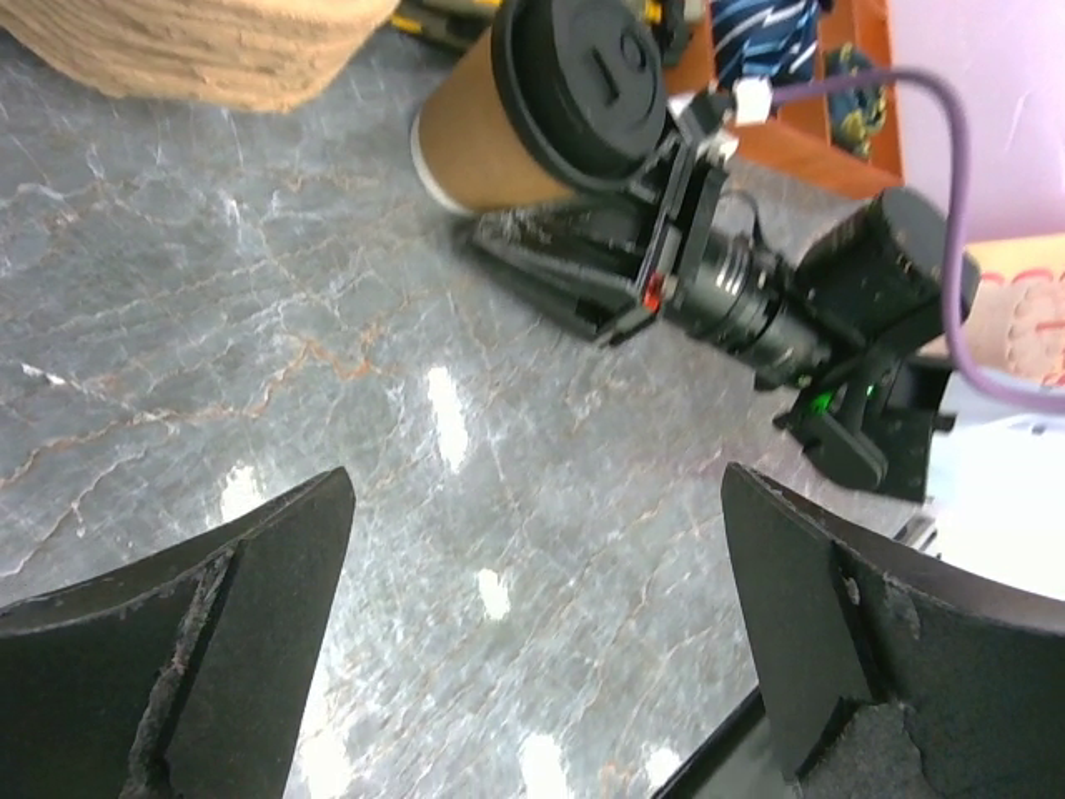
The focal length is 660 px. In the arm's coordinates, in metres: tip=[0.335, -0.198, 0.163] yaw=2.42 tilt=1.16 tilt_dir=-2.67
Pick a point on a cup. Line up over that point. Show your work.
Cup: at (549, 112)
Spot straight below the gripper: (289, 489)
Error right in the picture ≈ 0.054 m
Error up in the picture ≈ 0.140 m
Picture right, in the arm's axes = (cos(yaw), sin(yaw)) = (cos(2.42), sin(2.42)) = (-0.751, 0.661)
Picture up, in the arm's axes = (-sin(yaw), cos(yaw)) = (-0.661, -0.751)
Move = error right × picture right + error up × picture up = 0.054 × (-0.751, 0.661) + 0.140 × (-0.661, -0.751) = (-0.133, -0.069) m
Target = tip + move = (0.335, -0.198) + (-0.133, -0.069) = (0.202, -0.267) m
Length of the move = √((-0.133)² + (-0.069)²) = 0.150 m
Lined up before moving (within 0.02 m)? 0.150 ≥ 0.02, so no
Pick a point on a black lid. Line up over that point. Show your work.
Black lid: at (574, 62)
Spot straight below the gripper: (289, 489)
Error right in the picture ≈ 0.057 m
Error up in the picture ≈ 0.157 m
Picture right, in the arm's axes = (cos(yaw), sin(yaw)) = (cos(2.42), sin(2.42)) = (-0.751, 0.661)
Picture up, in the arm's axes = (-sin(yaw), cos(yaw)) = (-0.661, -0.751)
Move = error right × picture right + error up × picture up = 0.057 × (-0.751, 0.661) + 0.157 × (-0.661, -0.751) = (-0.147, -0.080) m
Target = tip + move = (0.335, -0.198) + (-0.147, -0.080) = (0.188, -0.278) m
Length of the move = √((-0.147)² + (-0.080)²) = 0.167 m
Lined up before moving (within 0.02 m)? 0.167 ≥ 0.02, so no
